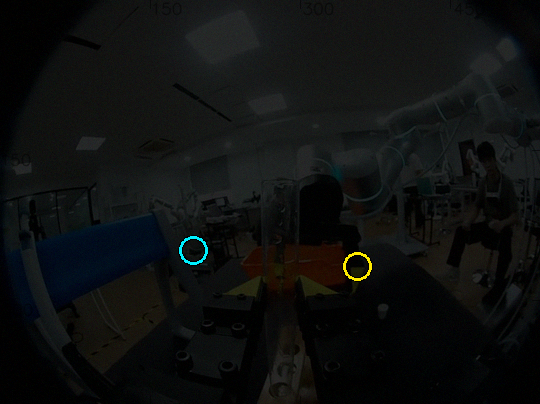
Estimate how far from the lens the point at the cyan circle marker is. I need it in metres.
Around 2.54 metres
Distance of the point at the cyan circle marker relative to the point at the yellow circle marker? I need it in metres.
Around 2.79 metres
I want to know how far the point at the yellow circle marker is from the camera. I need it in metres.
Around 0.21 metres
